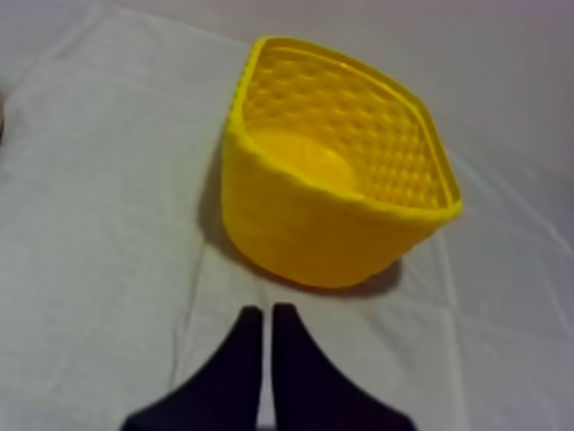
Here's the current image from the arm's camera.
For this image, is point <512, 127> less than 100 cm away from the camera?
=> Yes.
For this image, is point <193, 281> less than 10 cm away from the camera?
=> No.
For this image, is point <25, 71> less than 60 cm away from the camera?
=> Yes.
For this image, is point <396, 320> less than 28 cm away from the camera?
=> No.
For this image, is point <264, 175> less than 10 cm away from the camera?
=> No.
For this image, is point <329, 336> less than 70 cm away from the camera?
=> Yes.
